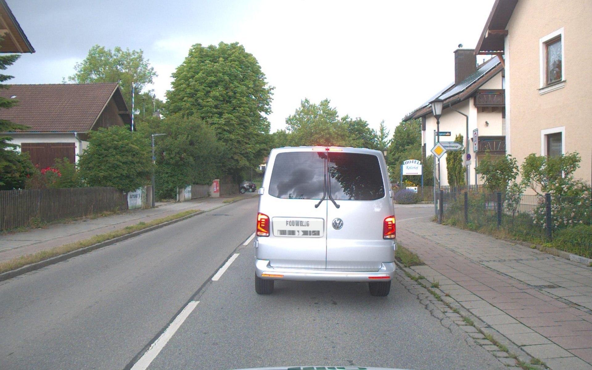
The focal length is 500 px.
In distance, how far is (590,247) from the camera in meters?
8.95

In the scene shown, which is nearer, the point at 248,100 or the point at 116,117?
the point at 116,117

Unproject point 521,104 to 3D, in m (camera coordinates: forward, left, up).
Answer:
(17.33, -7.70, 2.58)

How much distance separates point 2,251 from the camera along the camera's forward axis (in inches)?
401

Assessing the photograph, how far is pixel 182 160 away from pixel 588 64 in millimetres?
25966

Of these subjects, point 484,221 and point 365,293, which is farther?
point 484,221

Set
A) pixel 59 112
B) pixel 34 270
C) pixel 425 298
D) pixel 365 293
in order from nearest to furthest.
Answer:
pixel 365 293 < pixel 425 298 < pixel 34 270 < pixel 59 112

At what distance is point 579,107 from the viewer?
14226 mm

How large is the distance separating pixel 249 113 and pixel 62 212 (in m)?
32.5

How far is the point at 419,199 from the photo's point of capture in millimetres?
32560

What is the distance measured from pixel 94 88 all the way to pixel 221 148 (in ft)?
36.7

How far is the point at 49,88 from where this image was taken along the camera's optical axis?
40652 mm

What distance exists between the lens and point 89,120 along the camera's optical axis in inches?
1429

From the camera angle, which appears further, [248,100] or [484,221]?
[248,100]

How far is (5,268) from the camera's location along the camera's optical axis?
7.96 meters

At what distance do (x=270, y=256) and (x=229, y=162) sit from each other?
134ft

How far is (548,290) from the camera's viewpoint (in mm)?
6836

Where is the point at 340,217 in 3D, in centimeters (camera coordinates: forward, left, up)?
(603, -48, -41)

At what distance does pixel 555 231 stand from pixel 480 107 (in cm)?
2723

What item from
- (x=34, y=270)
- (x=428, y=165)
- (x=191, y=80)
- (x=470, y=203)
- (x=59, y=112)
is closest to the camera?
(x=34, y=270)

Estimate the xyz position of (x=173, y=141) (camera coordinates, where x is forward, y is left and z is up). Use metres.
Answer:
(33.17, 8.51, 2.58)

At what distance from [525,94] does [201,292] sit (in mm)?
14258

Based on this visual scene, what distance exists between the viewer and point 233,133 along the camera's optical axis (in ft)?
150
